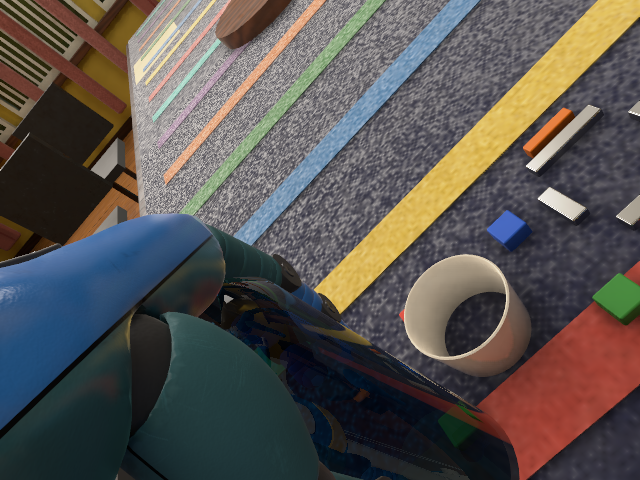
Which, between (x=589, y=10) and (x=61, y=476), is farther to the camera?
(x=589, y=10)

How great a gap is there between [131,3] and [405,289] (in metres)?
5.300

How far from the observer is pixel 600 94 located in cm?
51.2

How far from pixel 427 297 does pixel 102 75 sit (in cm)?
547.3

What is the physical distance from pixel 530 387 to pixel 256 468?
1.255ft

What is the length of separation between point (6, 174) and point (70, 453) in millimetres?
2940

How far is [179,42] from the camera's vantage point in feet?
7.085

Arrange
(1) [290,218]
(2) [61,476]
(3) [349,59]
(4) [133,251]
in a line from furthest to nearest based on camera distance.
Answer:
(3) [349,59]
(1) [290,218]
(4) [133,251]
(2) [61,476]

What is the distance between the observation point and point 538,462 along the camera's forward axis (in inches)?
14.68

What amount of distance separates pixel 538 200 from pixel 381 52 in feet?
1.667

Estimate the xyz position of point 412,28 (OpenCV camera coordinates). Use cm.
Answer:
(16.5, -37.7, 84.8)

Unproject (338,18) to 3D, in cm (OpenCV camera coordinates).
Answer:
(4.2, -50.8, 109.3)

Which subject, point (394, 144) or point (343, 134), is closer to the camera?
point (394, 144)

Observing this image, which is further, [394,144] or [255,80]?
[255,80]

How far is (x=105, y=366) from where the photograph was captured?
6.8 cm

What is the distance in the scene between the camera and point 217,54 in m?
1.636

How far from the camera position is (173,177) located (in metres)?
1.296

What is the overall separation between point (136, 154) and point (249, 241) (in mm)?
1085

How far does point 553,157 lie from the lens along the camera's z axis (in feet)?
1.648

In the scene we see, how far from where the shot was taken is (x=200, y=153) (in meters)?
1.250

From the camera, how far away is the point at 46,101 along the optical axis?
11.005 feet

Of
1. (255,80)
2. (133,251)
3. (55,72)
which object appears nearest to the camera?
(133,251)

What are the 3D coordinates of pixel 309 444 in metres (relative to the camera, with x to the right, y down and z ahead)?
(-0.002, 0.041, 0.096)
